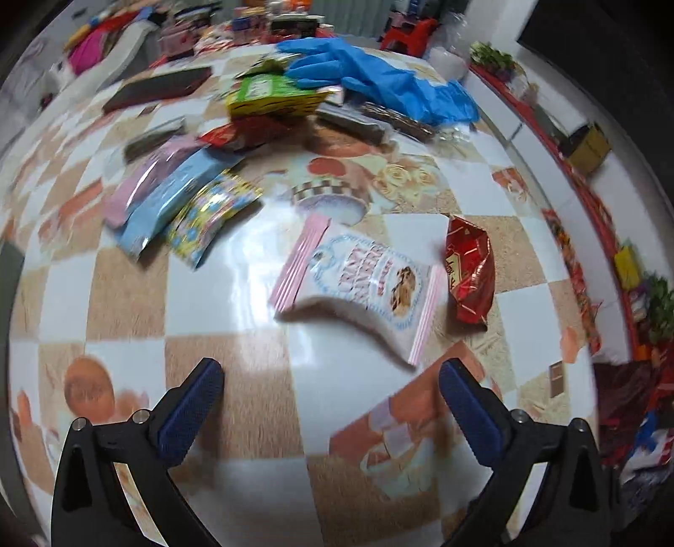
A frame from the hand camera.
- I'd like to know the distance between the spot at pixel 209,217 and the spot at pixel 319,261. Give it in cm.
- around 6.7 centimeters
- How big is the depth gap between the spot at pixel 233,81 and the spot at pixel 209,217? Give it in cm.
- around 8.2 centimeters
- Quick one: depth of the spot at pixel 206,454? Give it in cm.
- around 9.4 centimeters
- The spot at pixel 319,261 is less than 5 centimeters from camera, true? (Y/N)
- N
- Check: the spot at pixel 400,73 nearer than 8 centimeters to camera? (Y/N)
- N
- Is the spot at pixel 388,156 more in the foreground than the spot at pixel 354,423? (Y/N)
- N
